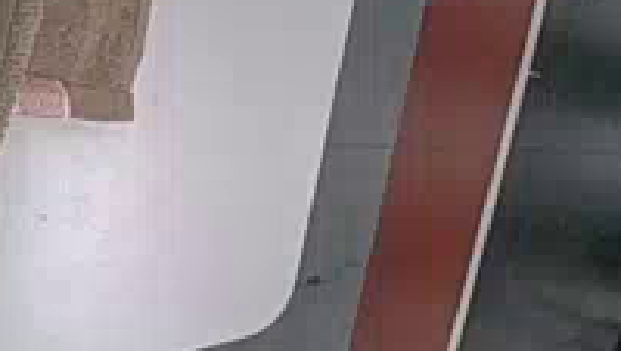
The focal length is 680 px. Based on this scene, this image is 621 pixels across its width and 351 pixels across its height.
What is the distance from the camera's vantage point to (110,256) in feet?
1.18

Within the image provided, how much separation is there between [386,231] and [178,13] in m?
2.01

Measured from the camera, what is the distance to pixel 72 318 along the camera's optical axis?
1.139 feet

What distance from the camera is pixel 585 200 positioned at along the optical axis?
4085 millimetres

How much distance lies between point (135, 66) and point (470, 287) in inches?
113.10

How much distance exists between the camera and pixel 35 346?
0.33 metres

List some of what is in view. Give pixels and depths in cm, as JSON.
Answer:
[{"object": "small pinkish label", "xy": [41, 97], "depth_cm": 28.9}]

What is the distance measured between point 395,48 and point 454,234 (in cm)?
98.8

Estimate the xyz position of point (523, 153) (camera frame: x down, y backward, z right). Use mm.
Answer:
(-96, -3142, 913)

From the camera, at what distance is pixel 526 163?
3.20 metres

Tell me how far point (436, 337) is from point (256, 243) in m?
2.58

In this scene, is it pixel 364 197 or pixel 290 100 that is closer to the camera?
pixel 290 100

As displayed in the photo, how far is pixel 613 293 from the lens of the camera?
5.29 metres

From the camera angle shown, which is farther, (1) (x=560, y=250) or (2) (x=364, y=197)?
(1) (x=560, y=250)

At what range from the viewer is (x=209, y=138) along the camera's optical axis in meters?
0.40

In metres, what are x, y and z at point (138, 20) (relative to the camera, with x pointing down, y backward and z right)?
(-0.077, -0.324, -0.085)

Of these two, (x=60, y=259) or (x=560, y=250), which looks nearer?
(x=60, y=259)

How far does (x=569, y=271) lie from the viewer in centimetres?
421.2
